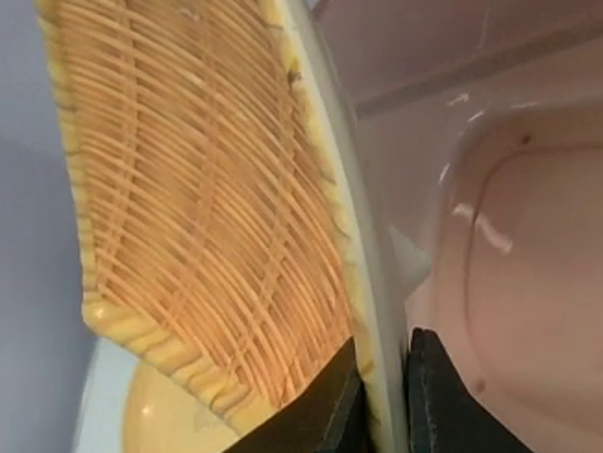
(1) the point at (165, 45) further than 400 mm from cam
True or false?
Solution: false
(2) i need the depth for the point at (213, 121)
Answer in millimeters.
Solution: 208
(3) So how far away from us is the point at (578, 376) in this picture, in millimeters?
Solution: 422
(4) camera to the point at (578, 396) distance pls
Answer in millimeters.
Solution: 418
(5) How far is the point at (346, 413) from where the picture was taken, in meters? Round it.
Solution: 0.10
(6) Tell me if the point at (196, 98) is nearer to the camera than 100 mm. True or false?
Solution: false
